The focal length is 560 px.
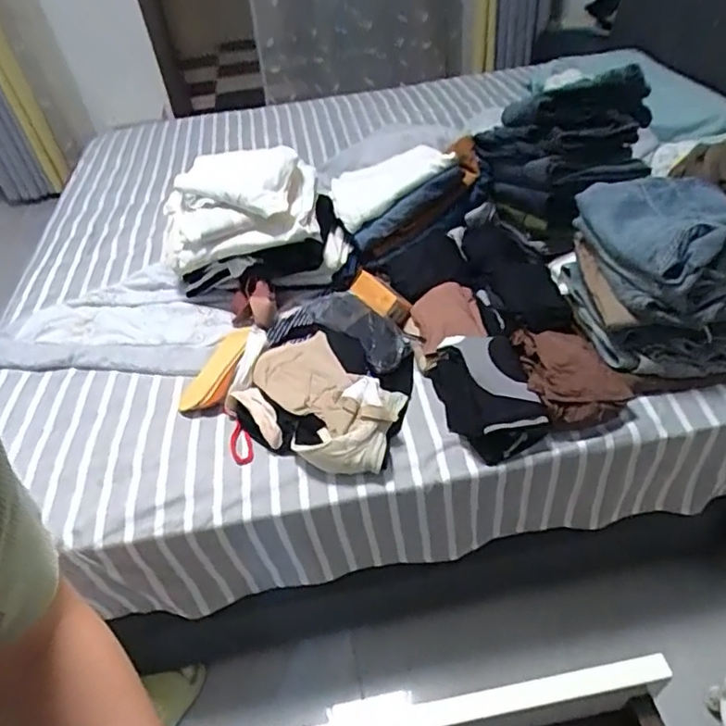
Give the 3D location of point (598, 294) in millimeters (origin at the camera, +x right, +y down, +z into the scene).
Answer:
(397, -115, 949)

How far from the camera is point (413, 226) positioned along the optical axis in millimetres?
1229

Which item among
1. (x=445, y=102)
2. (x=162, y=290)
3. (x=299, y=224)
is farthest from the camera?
(x=445, y=102)

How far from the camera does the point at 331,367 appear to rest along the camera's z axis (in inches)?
38.41

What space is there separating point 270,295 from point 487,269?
0.466 m

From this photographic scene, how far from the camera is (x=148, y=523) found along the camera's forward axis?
33.63 inches

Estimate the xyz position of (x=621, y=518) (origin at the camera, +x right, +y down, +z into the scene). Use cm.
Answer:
(46.1, 27.7, 100.4)

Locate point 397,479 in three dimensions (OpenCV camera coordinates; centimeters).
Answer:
(5.4, 18.0, 87.4)

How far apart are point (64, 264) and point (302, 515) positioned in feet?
3.454

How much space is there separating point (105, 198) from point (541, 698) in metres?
1.781

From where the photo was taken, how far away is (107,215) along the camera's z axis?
1.637m

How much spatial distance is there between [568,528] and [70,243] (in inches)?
56.23

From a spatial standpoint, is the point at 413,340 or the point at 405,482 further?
the point at 413,340

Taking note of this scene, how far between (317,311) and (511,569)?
611 mm

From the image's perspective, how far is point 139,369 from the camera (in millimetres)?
1098

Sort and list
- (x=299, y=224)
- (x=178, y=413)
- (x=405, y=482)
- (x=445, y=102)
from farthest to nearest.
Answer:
1. (x=445, y=102)
2. (x=299, y=224)
3. (x=178, y=413)
4. (x=405, y=482)

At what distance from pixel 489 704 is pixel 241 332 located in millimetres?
814

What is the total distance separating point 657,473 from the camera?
94.4cm

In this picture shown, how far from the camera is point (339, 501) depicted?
2.839 ft

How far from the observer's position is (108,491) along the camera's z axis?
91.1cm

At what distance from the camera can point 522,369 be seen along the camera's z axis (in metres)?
0.908

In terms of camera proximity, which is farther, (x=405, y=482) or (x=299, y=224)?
(x=299, y=224)

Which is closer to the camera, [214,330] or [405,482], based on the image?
[405,482]
